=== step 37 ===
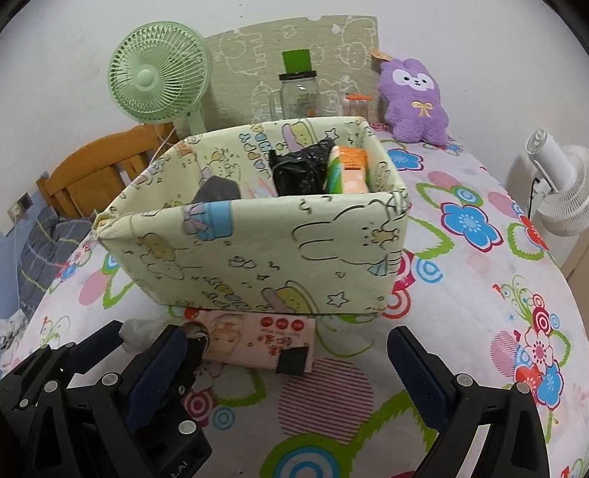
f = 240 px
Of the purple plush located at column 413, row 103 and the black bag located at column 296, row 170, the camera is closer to the black bag.
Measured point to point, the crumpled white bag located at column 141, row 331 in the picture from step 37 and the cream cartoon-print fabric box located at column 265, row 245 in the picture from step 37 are 4.4 in apart.
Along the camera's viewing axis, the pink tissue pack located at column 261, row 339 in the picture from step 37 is 5.8 in out.
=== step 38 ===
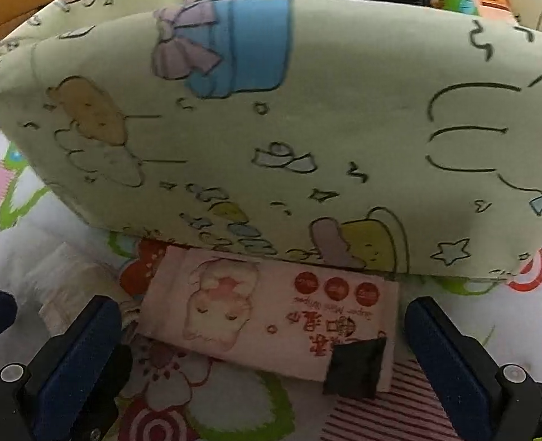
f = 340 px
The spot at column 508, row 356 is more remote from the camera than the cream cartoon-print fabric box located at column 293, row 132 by 1.0 in.
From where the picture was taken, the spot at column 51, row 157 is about 3.8 in away.
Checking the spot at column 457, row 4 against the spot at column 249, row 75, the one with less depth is the spot at column 249, row 75.
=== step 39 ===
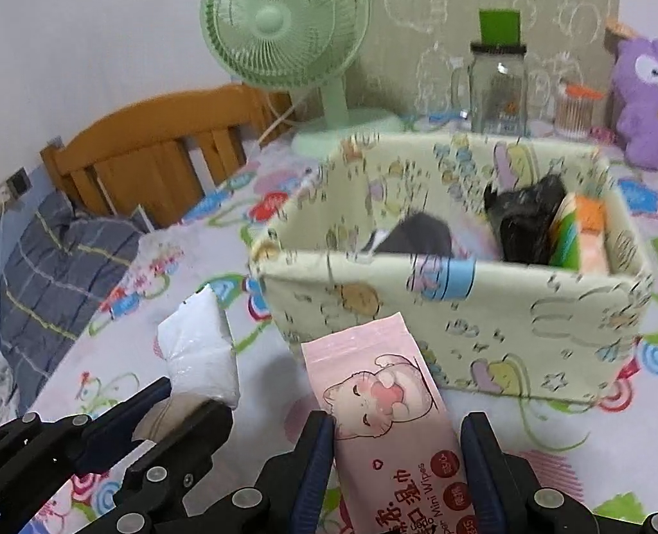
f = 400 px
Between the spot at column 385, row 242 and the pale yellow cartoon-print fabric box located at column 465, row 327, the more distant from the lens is the spot at column 385, row 242.
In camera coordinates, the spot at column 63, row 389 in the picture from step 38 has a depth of 2.7 in.
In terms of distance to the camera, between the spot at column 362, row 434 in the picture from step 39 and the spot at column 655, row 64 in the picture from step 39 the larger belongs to the spot at column 655, row 64 in the picture from step 39.
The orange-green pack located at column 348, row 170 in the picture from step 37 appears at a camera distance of 5.9 in.
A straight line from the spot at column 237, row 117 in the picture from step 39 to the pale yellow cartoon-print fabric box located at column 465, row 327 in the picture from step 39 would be 27.0 in long.
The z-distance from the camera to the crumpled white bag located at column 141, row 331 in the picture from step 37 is 5.4 in.
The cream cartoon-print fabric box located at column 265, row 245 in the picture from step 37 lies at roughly 4.7 in from the camera.
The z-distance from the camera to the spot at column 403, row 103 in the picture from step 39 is 24.8 in.
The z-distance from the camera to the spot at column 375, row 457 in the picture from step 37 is 3.5 in.
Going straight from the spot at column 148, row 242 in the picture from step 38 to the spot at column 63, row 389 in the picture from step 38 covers 3.3 in.
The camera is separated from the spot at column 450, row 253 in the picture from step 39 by 8.3 in.
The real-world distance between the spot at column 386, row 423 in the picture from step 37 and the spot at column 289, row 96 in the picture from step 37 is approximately 18.8 in.
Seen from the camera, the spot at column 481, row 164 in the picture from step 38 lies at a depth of 2.7 in.
